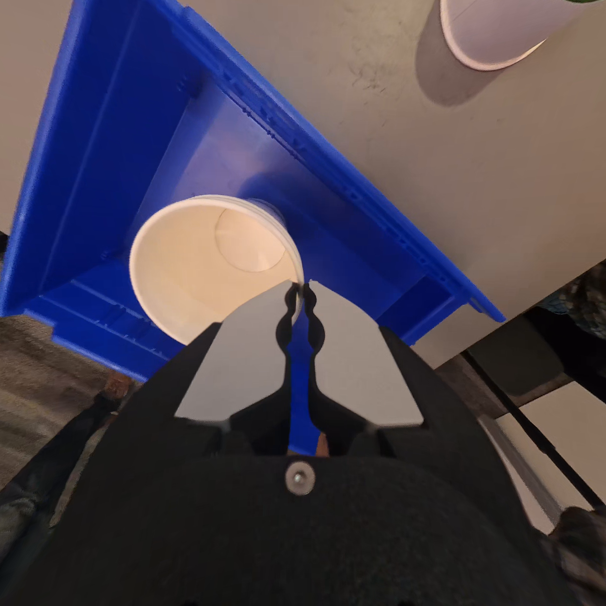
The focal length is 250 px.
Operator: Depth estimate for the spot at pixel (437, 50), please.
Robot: ~18.5 centimeters.
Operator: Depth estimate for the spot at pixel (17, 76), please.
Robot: ~18.9 centimeters.
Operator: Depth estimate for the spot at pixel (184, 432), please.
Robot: ~6.0 centimeters.
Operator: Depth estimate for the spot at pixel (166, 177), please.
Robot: ~22.1 centimeters.
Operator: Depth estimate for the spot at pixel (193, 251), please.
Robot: ~15.3 centimeters.
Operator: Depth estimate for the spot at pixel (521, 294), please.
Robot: ~28.6 centimeters.
